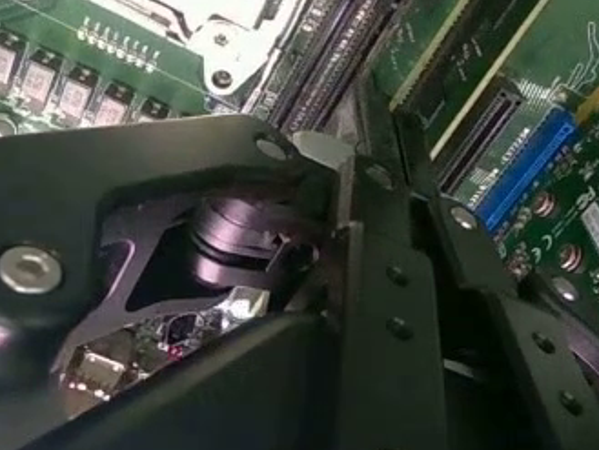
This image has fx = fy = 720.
Which is at less depth: the spot at (487, 305) or the spot at (550, 281)?
the spot at (487, 305)

What's the straight distance from the spot at (184, 407) over to the spot at (44, 110) in inches? A rough figure will do.
approx. 6 inches

which is nearer, the spot at (552, 343) or the spot at (184, 407)
the spot at (184, 407)

